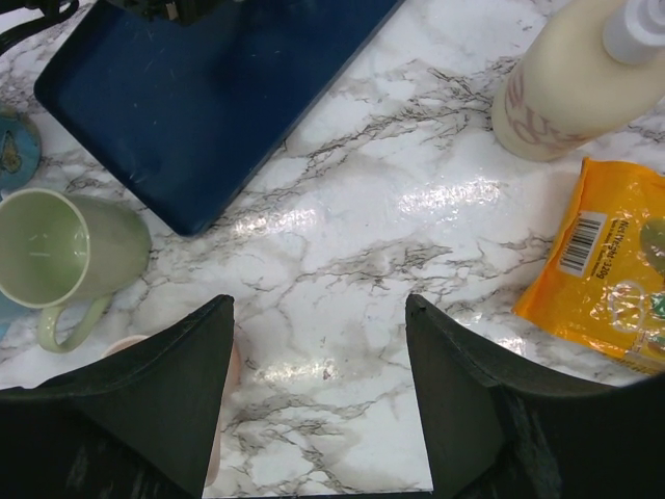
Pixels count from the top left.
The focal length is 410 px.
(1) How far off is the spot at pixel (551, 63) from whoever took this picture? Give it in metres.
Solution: That's 0.226 metres.
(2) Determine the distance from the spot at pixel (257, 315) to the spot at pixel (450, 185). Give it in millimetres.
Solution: Just about 204 millimetres.
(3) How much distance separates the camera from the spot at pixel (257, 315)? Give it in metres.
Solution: Looks like 0.369 metres.
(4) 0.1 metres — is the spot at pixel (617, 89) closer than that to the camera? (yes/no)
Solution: No.
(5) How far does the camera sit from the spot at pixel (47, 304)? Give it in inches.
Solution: About 11.7 inches from the camera.
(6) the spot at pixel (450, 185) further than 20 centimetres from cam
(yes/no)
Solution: Yes.
